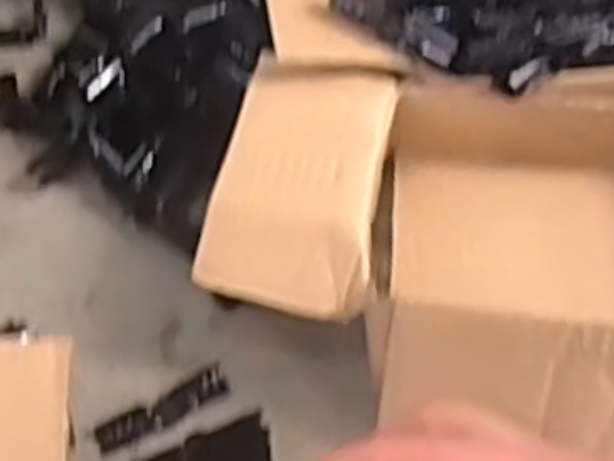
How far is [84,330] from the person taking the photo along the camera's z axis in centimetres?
95.2

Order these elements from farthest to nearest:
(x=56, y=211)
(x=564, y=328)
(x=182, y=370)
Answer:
(x=56, y=211), (x=182, y=370), (x=564, y=328)

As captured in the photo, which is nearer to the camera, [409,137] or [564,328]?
[564,328]

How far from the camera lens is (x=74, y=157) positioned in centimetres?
104.6

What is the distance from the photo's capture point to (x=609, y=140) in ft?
3.212

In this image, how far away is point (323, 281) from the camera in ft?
2.814

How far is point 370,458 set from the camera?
12.07 inches

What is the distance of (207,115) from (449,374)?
39.0cm

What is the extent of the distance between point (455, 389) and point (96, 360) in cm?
33.2

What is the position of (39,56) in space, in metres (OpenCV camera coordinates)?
(-0.318, -0.208, 1.150)

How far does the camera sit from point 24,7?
1.247 meters

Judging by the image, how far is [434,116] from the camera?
39.00 inches

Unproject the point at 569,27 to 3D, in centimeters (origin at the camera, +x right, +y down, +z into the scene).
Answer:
(24.9, -19.5, 98.8)

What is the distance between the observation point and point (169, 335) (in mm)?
941

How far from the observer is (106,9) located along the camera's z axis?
3.716 ft

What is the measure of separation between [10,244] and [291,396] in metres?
0.330

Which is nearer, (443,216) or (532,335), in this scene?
(532,335)

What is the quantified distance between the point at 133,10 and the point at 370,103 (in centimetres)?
35.0

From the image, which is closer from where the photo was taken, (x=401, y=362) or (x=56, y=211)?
(x=401, y=362)

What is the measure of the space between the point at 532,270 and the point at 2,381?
1.645 ft

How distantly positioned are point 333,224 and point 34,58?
483 millimetres

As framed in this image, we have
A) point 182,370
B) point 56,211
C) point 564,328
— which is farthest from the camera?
point 56,211

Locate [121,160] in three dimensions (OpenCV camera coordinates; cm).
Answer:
(-18.9, -7.1, 99.6)
